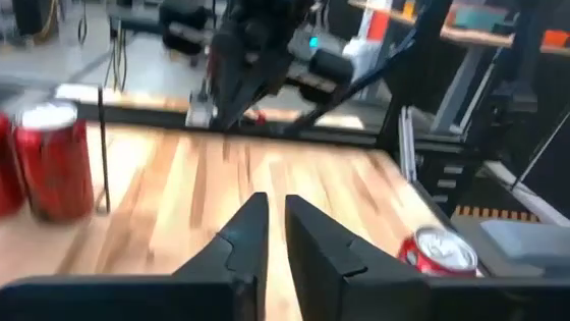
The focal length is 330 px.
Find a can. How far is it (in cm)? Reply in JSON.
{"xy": [51, 129], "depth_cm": 31.0}
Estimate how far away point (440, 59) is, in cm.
266.6
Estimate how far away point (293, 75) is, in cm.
31.1
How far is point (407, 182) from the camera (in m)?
0.631
